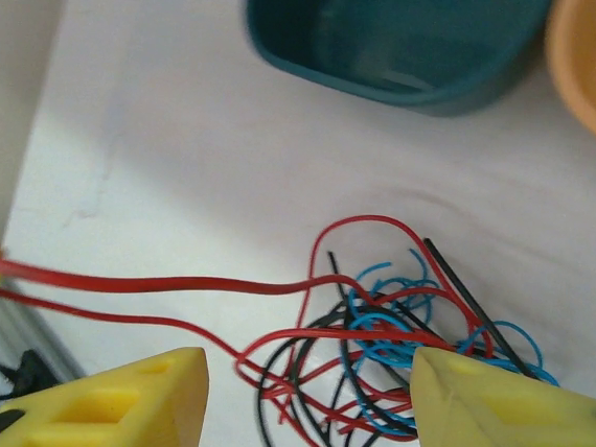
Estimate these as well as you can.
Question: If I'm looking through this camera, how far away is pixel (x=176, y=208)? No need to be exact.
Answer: 36 centimetres

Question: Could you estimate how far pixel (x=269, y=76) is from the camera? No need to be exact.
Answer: 31 centimetres

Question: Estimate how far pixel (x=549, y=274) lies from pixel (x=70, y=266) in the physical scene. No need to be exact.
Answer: 46 centimetres

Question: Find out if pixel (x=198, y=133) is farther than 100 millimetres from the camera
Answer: yes

